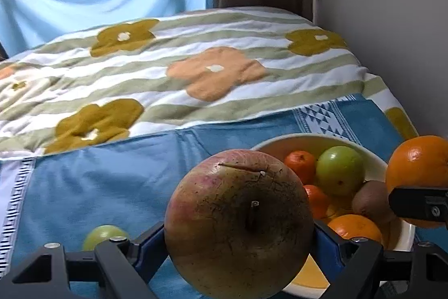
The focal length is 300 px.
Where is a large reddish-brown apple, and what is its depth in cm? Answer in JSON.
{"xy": [239, 225], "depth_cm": 11.3}
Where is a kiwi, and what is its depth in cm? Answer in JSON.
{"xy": [372, 201], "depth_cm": 27.2}
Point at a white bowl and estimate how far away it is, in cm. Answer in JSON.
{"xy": [404, 241], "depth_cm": 25.7}
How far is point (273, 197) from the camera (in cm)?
11.8
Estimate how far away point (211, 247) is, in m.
0.111
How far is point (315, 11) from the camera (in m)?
1.377
